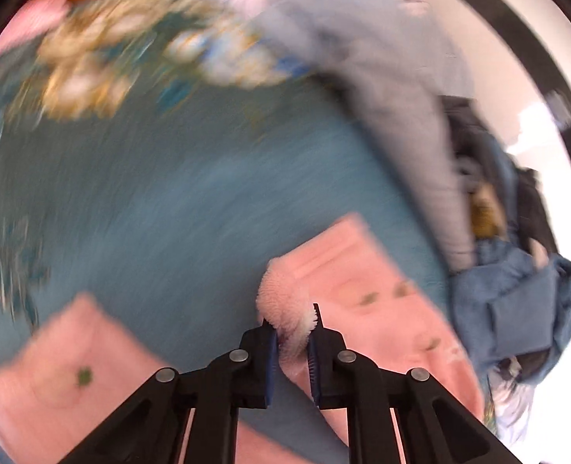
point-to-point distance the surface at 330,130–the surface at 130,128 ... 203 mm
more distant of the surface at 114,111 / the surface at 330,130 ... the surface at 330,130
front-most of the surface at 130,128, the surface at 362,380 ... the surface at 362,380
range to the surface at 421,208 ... 262 mm
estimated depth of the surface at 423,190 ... 249 mm
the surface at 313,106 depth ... 255 mm
